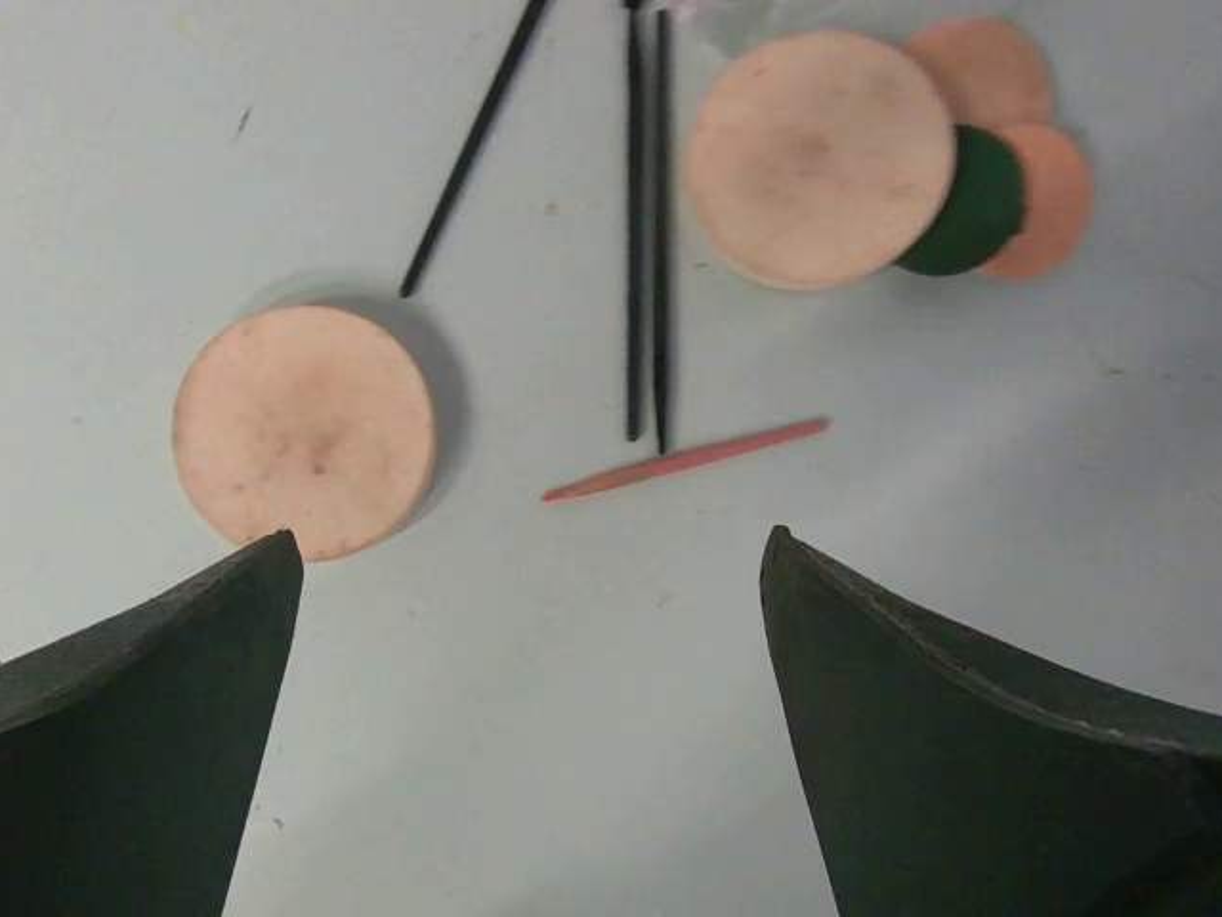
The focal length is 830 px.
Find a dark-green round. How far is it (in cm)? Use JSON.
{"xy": [976, 228], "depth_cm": 28.0}
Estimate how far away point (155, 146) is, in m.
0.29
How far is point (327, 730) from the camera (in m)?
0.28
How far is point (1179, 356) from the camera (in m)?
0.30
